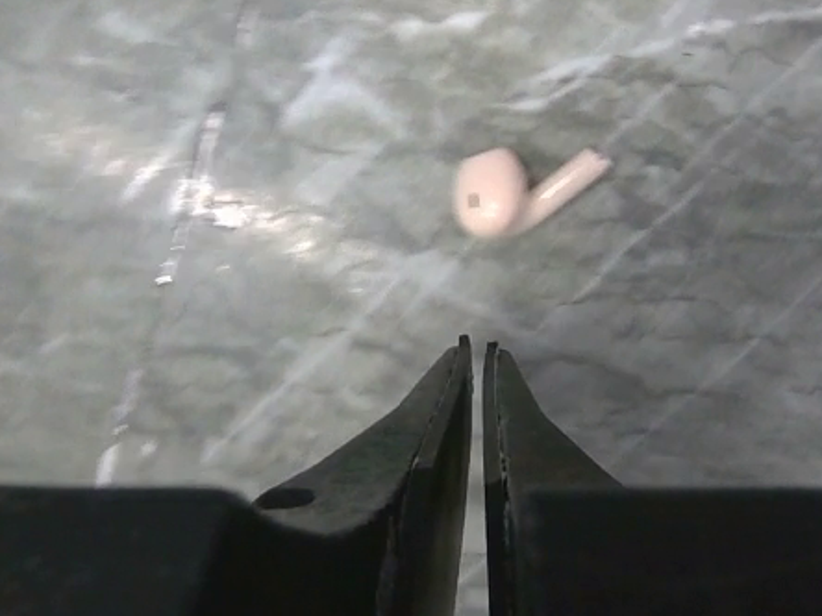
end effector tip to the earbud at (x=495, y=204) distance: 1.3in
